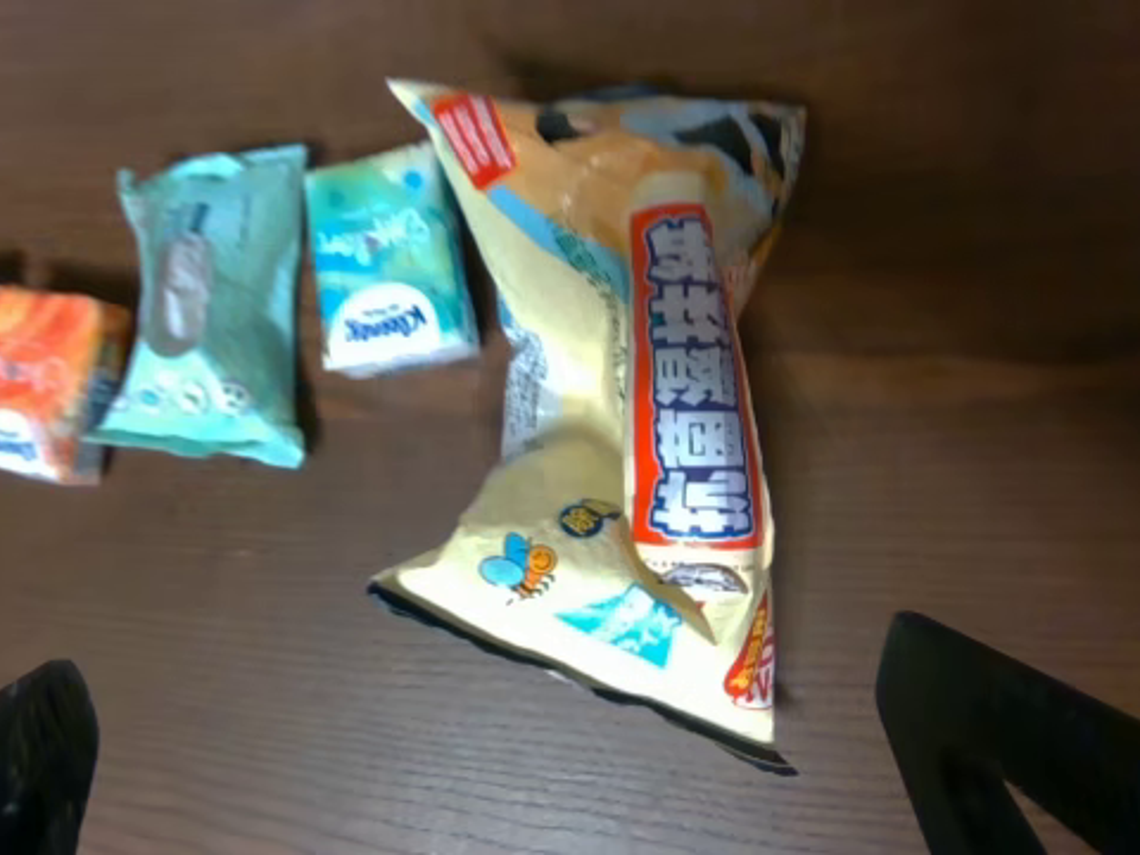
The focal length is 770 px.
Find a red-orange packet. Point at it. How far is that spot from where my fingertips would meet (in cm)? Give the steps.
Where the fingertips would meet: at (459, 707), depth ≈ 9.5 cm
Red-orange packet: at (53, 333), depth ≈ 29.7 cm
Forward = object depth − fingertip depth = 29.7 − 9.5 = 20.2 cm
Right of the fingertips ≈ -15.8 cm
Down from the fingertips ≈ -7.0 cm
Total distance = √(forward² + right² + down²) = √(20.2² + (-15.8)² + (-7.0)²) = 26.6 cm
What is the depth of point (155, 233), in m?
0.272
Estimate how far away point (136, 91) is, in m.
0.333
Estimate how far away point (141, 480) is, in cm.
31.6
